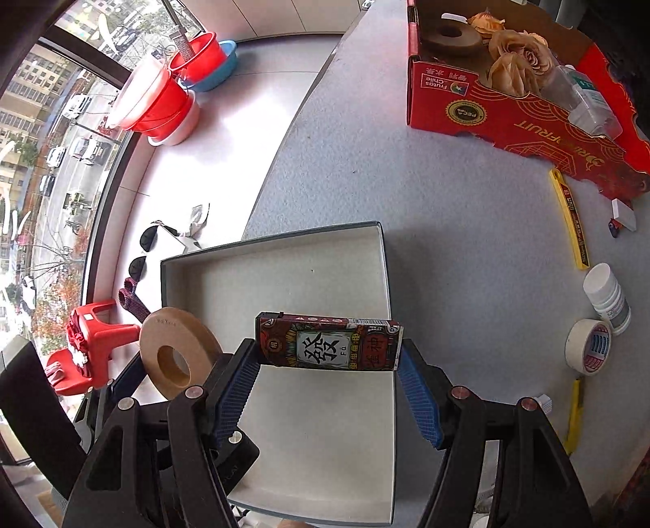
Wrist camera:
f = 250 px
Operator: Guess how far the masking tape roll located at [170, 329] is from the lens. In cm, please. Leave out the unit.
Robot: 14.3
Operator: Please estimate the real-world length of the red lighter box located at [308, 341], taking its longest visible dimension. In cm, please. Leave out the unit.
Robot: 6.4
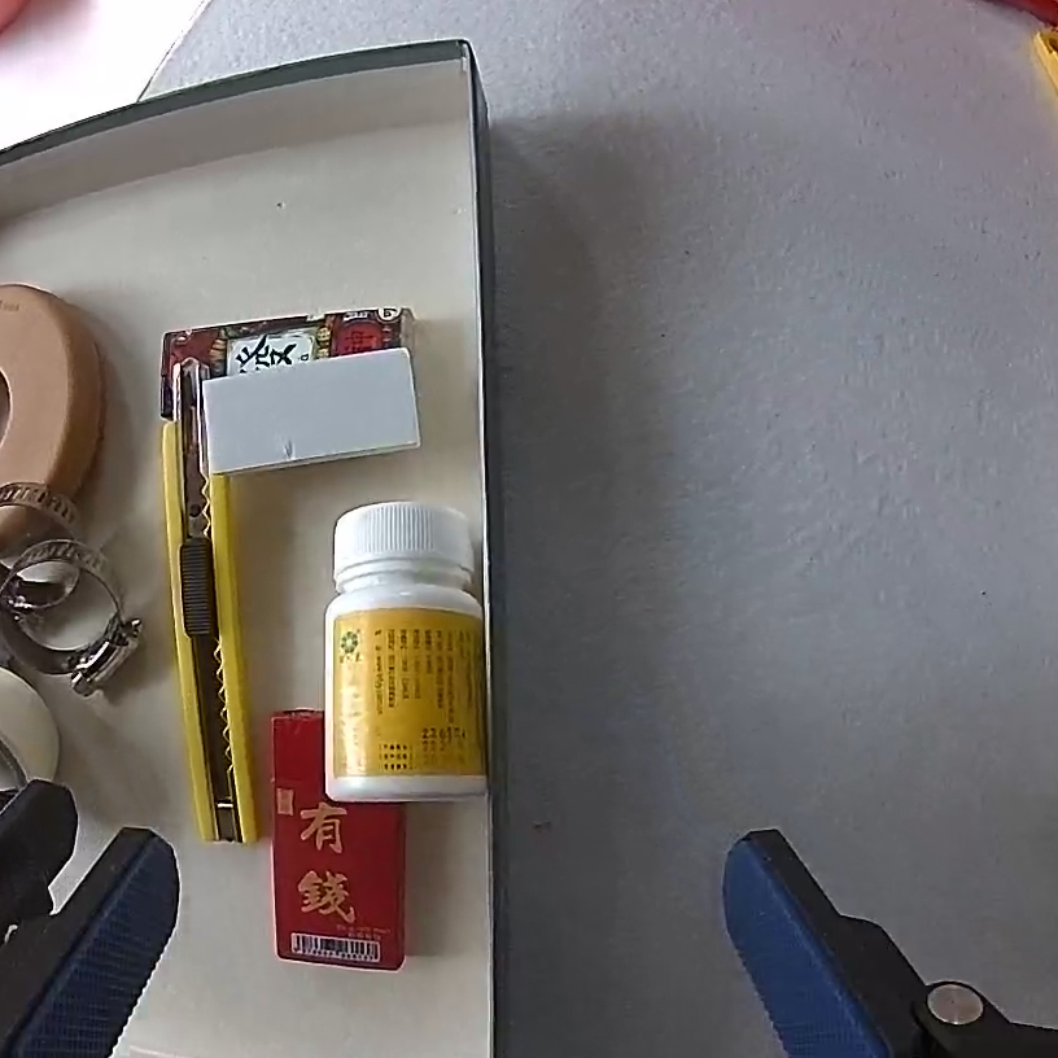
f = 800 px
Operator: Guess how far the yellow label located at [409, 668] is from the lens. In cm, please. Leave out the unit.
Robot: 15.9
